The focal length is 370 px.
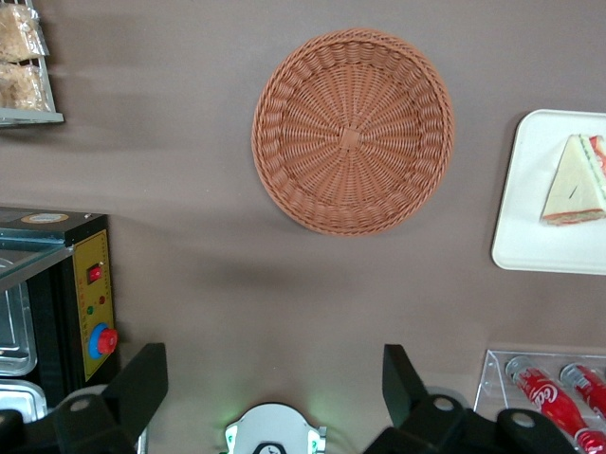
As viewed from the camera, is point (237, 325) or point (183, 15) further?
point (237, 325)

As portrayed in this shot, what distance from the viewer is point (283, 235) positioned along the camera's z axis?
632mm

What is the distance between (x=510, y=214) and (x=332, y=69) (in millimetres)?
381

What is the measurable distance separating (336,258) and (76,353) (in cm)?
43.4

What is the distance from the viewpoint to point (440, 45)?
0.555 metres

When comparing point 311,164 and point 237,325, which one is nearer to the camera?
point 311,164

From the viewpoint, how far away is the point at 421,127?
0.566m

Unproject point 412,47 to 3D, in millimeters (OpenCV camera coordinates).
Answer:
(149, -244, 502)

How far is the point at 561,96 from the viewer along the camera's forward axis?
0.572 m

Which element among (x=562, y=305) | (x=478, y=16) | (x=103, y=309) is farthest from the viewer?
(x=562, y=305)

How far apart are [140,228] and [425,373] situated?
0.590 meters

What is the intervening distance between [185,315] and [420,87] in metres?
0.549

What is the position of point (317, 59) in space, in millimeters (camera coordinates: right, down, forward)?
(20, -240, 528)

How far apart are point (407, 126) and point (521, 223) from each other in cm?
26.3

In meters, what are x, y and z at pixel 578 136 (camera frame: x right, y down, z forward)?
(0.438, -0.145, 0.582)

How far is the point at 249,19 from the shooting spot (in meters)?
0.548

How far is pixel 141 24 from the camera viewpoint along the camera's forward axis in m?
0.551

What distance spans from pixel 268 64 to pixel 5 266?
17.41 inches

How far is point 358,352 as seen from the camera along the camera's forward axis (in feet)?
2.263

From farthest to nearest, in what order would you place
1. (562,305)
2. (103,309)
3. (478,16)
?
1. (562,305)
2. (103,309)
3. (478,16)

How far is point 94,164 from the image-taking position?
23.79 inches

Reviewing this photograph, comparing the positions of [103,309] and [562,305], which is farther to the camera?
[562,305]

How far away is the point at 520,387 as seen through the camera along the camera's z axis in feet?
2.111
